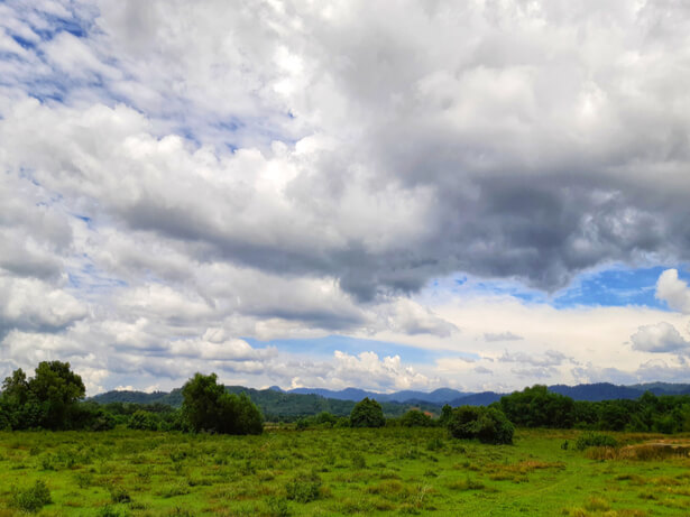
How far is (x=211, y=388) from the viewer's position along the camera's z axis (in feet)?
260

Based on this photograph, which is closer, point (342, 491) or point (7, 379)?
point (342, 491)

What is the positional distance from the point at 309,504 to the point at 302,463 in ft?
53.9

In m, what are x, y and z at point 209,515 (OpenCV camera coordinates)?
(-6.16, 11.67, 19.25)

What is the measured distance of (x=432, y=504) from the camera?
2208 cm

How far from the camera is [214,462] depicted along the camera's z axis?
3734 centimetres

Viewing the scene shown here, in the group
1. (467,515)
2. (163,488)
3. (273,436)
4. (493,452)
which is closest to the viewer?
(467,515)

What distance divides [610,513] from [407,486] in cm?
1147

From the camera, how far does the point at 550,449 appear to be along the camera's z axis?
58.9 m

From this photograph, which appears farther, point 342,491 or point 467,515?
point 342,491

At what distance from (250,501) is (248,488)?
3.56 metres

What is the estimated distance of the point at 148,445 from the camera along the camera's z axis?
5012 cm

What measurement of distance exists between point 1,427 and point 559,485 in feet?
274

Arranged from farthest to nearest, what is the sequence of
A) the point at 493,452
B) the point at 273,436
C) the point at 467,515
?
the point at 273,436 > the point at 493,452 > the point at 467,515

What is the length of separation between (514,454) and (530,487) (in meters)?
24.3

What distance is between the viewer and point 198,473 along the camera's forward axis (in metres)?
31.5

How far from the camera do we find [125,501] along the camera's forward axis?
857 inches

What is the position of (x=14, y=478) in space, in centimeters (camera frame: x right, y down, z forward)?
(-2237, 1486, 2866)

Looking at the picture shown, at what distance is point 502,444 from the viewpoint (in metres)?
62.8

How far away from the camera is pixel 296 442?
57.9 meters

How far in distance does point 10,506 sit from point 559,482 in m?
32.2

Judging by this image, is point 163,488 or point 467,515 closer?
point 467,515

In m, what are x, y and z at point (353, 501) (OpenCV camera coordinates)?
(0.46, 12.55, 21.86)
